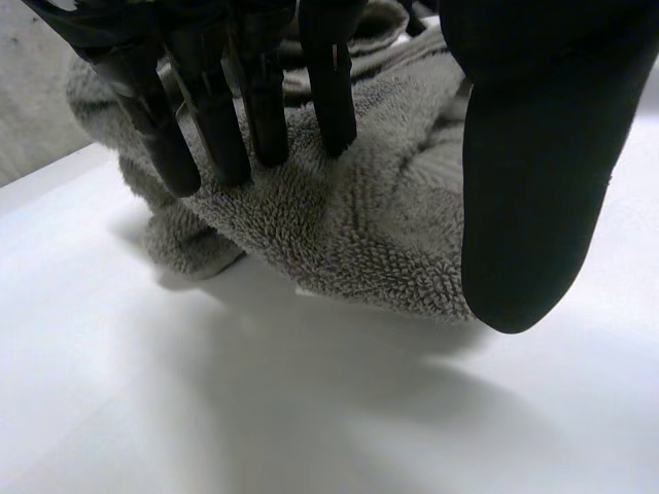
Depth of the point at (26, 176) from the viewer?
55.6 centimeters.
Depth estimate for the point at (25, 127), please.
56.0 centimeters.
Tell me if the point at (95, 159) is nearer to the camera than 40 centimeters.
No.
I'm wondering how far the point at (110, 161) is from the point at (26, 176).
13.2 centimeters.
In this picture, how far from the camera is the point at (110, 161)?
53.5 centimeters.
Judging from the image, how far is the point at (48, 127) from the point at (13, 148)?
5.4 centimeters.
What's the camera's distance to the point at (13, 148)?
55.6 centimeters.
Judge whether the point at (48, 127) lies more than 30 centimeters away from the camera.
Yes.
